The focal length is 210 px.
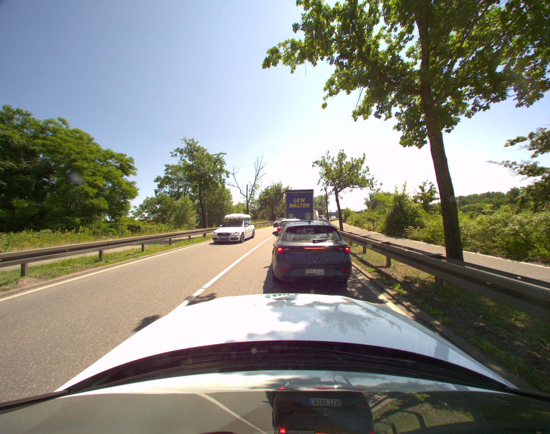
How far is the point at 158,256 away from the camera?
8243 mm

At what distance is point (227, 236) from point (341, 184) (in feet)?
29.5

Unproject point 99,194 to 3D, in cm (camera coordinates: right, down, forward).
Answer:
(-1680, -199, 1929)

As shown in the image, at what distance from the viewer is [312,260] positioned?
389 cm

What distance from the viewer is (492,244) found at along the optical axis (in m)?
6.47

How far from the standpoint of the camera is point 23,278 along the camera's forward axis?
4.73 meters

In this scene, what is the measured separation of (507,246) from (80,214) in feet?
88.5

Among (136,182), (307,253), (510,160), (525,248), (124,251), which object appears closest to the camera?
(307,253)

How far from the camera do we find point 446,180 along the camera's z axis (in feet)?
14.0

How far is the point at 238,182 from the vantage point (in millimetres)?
26852

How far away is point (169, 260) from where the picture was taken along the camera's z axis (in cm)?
734

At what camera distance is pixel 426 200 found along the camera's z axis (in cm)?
1690

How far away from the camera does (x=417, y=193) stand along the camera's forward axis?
61.4 ft

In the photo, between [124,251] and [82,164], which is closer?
[124,251]

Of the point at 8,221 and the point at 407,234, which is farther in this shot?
the point at 8,221

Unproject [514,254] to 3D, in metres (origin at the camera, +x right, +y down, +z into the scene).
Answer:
(6.78, 1.09, 5.92)

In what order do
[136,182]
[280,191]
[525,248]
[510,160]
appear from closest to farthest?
1. [525,248]
2. [510,160]
3. [136,182]
4. [280,191]

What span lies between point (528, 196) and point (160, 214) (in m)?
39.1

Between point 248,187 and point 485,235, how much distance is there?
25.1 meters

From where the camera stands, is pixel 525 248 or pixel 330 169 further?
pixel 330 169

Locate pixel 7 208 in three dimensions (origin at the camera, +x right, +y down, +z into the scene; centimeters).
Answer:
(-1996, -52, 1515)

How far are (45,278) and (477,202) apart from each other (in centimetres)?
1518

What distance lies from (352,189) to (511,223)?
33.5ft
